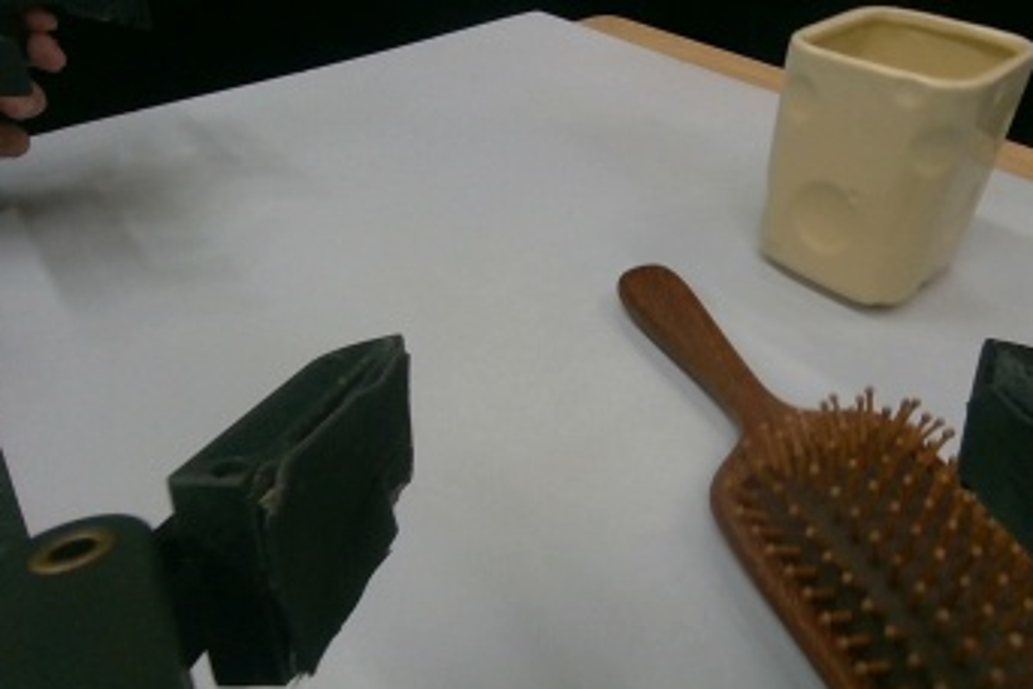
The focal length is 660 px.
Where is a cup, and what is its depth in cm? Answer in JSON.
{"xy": [904, 80], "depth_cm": 23.9}
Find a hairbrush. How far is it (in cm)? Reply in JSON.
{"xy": [889, 569], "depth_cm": 17.5}
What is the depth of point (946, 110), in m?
0.240
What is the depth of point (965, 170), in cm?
26.7
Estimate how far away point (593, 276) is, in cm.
32.8
